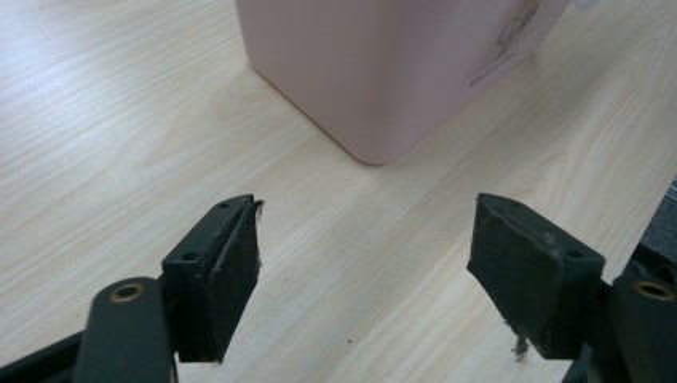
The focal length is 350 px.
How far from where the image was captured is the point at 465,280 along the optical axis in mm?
186

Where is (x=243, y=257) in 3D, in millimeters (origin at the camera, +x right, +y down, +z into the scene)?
(-24, 17, 88)

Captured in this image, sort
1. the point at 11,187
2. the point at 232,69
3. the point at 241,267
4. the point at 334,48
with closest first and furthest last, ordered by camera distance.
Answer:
the point at 241,267 → the point at 334,48 → the point at 11,187 → the point at 232,69

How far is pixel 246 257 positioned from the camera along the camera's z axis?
0.091 metres

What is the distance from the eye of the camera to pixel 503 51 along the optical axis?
8.66 inches

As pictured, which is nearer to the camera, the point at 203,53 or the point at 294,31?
the point at 294,31

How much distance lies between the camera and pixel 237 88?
0.251m

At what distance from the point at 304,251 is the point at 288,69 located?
113 mm

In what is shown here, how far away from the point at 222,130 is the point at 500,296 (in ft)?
0.646

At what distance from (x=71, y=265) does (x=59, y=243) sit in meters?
0.016

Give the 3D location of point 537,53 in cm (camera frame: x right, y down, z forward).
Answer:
(17.1, -11.9, 29.6)

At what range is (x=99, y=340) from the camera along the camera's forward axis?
0.179 ft

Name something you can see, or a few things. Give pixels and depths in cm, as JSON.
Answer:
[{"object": "pink box", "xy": [384, 72], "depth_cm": 15.8}]

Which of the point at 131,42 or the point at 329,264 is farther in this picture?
the point at 131,42

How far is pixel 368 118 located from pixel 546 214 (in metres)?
0.127

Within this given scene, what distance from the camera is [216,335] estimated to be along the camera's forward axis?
0.071 meters

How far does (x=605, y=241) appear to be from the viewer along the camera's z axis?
20.4 cm

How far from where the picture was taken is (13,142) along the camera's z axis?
0.214m
